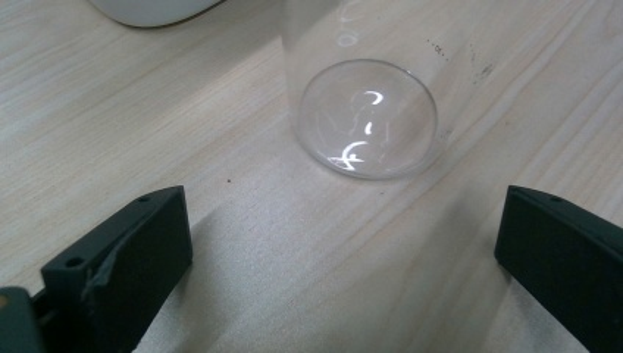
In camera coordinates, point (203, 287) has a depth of 0.093m.
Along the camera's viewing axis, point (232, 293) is 0.092m out.
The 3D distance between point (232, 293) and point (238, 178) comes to 0.037m.
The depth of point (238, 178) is 0.109m.
